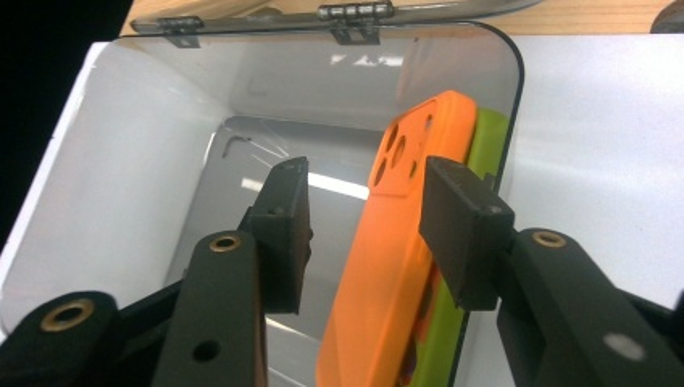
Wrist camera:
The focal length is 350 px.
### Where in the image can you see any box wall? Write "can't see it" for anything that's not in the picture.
(144, 186)

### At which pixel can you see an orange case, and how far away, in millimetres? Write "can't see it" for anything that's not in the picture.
(387, 265), 138 millimeters

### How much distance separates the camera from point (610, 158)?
about 171 millimeters

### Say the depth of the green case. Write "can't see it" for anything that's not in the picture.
about 115 millimeters

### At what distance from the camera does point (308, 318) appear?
about 215 millimeters

